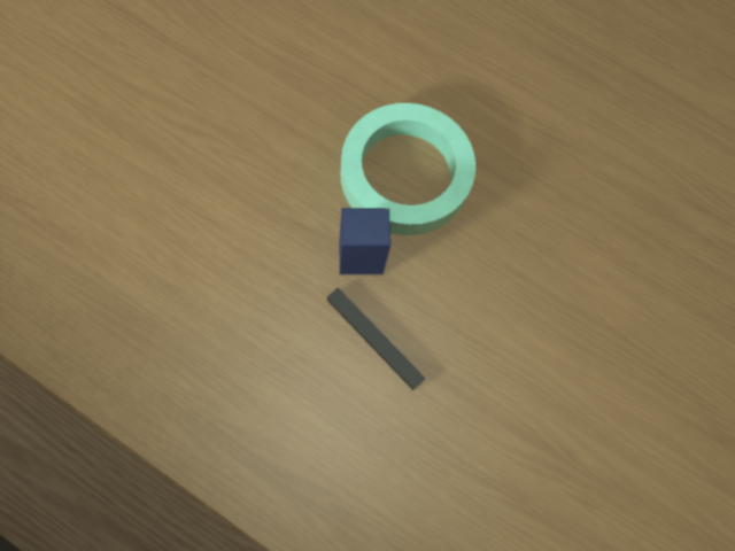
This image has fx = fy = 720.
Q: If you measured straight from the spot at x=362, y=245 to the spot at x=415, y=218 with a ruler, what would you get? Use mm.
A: 72
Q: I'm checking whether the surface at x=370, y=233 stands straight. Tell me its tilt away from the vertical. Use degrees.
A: 90
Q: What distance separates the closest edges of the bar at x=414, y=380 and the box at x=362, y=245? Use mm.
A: 13
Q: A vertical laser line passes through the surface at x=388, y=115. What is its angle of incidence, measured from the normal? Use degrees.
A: 1
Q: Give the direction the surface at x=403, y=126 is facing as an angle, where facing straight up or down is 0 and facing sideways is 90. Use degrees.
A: 90
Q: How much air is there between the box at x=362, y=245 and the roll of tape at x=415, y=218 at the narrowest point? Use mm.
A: 9
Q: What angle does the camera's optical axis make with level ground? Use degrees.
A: 71
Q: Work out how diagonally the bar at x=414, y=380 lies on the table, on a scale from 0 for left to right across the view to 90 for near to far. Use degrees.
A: 47
